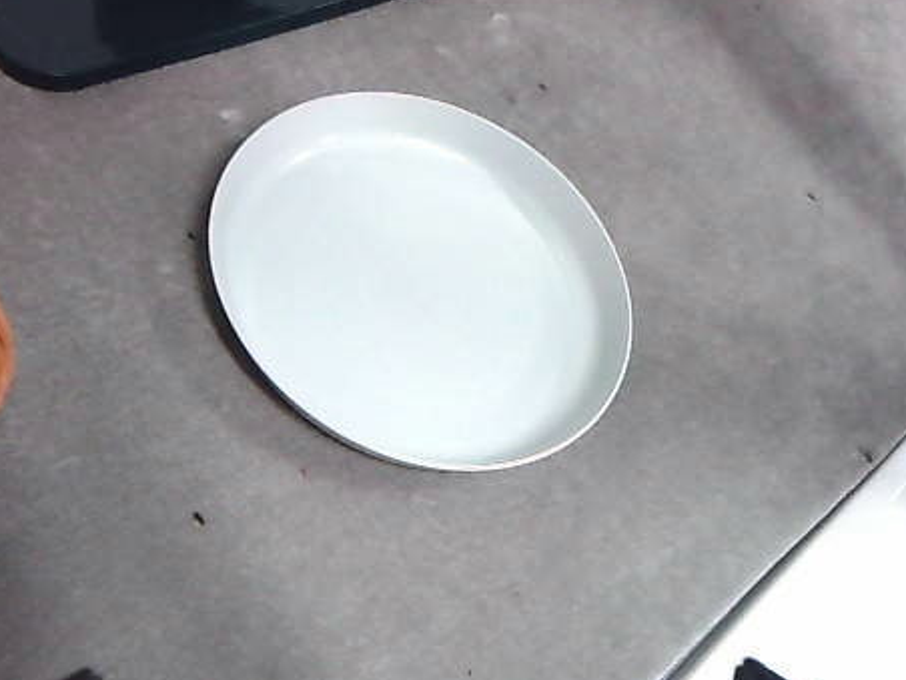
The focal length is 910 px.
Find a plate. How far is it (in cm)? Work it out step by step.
Location: (419, 277)
Endpoints: (262, 125), (577, 440)
Size in the image = sqrt((577 - 262)^2 + (440 - 125)^2) = 445 px
Physical size: about 18.8 cm
Depth = focal length * physical size / size in the image = 910 * 18.8 / 445 = 38.4 cm
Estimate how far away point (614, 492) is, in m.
0.392
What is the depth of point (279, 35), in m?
0.432
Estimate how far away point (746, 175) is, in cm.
50.8
